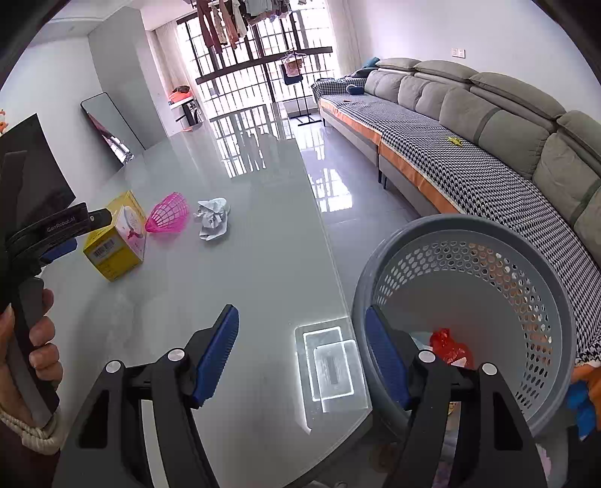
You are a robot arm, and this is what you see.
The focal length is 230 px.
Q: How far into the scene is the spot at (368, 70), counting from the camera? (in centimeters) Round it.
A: 208 centimeters
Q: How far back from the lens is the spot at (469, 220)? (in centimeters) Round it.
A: 23 centimeters
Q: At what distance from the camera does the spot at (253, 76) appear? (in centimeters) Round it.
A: 287 centimeters
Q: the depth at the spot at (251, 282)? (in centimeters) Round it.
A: 20 centimeters
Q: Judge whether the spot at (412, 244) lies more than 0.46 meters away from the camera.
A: no
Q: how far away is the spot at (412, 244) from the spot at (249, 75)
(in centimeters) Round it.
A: 404 centimeters
